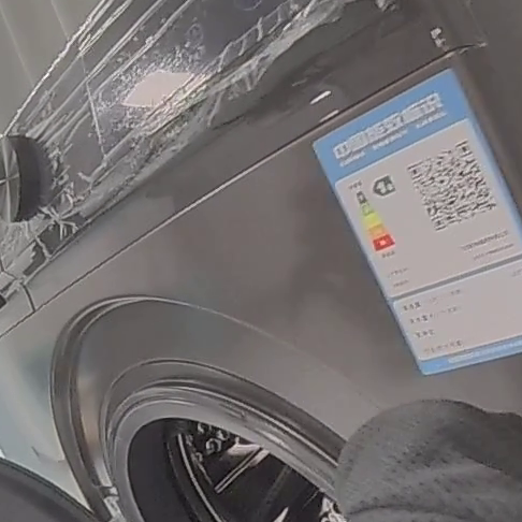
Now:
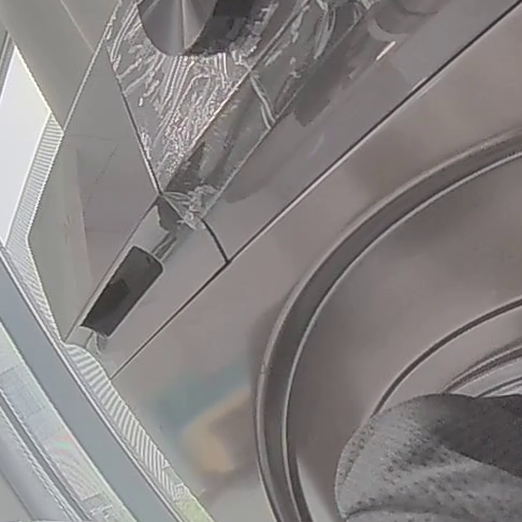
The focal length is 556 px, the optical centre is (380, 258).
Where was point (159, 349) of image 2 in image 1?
[4, 344]
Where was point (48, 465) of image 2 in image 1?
out of view
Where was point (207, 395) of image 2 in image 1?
[30, 374]
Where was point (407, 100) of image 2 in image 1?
[96, 269]
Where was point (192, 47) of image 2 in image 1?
[12, 217]
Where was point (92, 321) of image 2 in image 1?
out of view
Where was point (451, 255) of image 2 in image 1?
[123, 334]
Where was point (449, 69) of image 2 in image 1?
[108, 263]
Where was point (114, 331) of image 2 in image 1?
out of view
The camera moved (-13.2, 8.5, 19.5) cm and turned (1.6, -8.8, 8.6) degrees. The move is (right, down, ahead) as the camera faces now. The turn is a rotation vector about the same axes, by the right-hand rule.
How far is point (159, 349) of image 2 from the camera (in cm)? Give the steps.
In image 1: (4, 344)
Lens distortion: too large to triangulate
Depth ≈ 30.1 cm
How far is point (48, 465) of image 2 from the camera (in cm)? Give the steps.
In image 1: out of view, so can't triangulate
Depth ≈ 300.8 cm
